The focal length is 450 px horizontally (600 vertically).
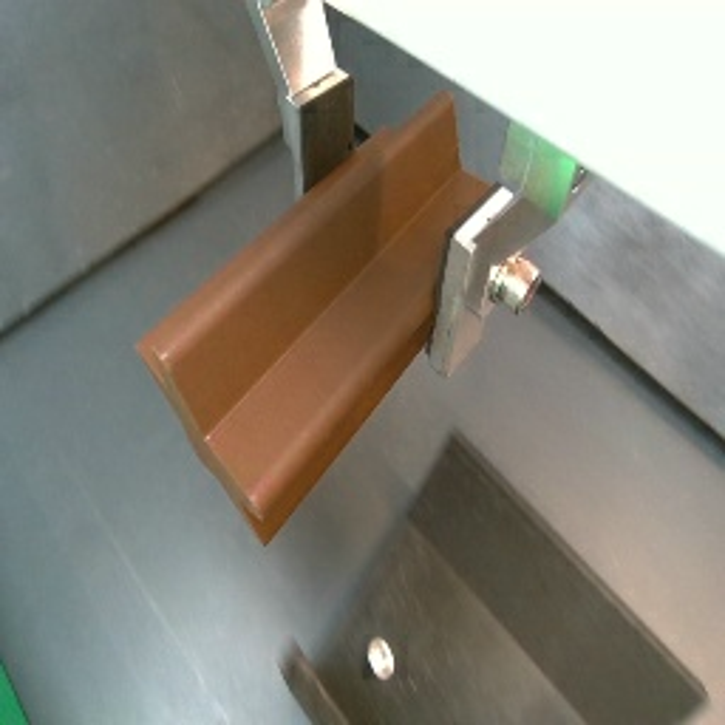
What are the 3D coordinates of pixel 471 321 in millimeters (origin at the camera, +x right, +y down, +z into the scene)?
(33, -9, 126)

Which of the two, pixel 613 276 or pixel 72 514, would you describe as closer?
pixel 72 514

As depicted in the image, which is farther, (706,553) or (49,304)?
(49,304)

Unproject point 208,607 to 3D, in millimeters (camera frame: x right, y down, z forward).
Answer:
(-65, 81, 196)

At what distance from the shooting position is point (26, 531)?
0.20 metres

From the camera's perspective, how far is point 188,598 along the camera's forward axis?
0.20 metres

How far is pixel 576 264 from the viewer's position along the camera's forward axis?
0.885 feet

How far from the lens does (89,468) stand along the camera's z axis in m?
0.22

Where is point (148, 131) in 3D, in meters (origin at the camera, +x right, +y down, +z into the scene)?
(-0.126, -0.108, 0.270)

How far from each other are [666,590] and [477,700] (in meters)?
0.11

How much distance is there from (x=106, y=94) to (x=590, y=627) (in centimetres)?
32.1

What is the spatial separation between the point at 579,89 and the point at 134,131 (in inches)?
10.70

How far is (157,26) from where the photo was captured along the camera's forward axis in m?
0.27

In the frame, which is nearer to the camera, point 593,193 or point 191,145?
point 593,193

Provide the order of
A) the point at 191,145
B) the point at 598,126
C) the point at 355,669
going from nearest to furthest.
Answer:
the point at 598,126, the point at 355,669, the point at 191,145

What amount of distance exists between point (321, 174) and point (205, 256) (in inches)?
6.12

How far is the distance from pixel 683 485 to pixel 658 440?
0.84 inches

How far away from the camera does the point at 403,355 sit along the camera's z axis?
0.419ft

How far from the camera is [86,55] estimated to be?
0.814ft

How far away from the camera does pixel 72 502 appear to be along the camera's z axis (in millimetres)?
210

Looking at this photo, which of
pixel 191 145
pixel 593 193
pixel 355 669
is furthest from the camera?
pixel 191 145

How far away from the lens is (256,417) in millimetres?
110

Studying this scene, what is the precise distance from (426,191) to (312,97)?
0.04m
